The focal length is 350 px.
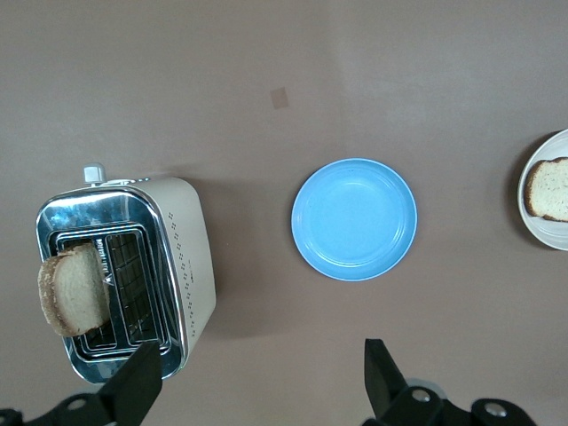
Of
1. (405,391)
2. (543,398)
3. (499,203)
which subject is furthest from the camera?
(543,398)

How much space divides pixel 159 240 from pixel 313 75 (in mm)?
338

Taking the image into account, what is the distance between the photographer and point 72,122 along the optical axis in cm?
54.8

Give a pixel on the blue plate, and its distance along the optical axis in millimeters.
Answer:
(354,218), 560 millimeters

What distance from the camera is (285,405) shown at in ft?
2.074

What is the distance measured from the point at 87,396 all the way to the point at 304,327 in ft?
1.710

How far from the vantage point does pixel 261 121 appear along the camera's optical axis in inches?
21.38

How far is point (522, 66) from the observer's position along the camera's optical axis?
0.523m

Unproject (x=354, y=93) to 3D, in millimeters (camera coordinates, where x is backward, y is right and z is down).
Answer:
(-534, 105, -192)

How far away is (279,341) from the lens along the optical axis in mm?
609

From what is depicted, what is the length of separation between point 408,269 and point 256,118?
0.355 metres

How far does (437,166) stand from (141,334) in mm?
496

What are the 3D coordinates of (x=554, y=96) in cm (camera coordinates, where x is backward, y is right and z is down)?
(-53.0, 41.5, -18.7)

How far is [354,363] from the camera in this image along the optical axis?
614 millimetres

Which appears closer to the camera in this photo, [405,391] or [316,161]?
[405,391]

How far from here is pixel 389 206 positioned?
0.554 m

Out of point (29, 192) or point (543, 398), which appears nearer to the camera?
point (29, 192)

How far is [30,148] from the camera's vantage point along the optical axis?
1.824 feet
